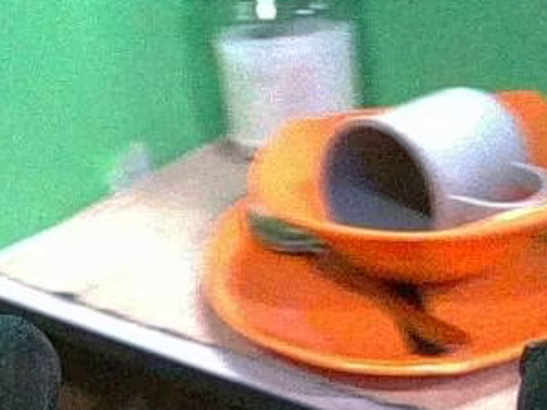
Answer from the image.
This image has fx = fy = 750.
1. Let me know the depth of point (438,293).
About 0.366 m
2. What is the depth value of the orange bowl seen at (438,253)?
About 0.333 m
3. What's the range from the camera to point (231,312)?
About 0.364 m
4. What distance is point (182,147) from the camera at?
About 0.600 m
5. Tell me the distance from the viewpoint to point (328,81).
About 0.564 m
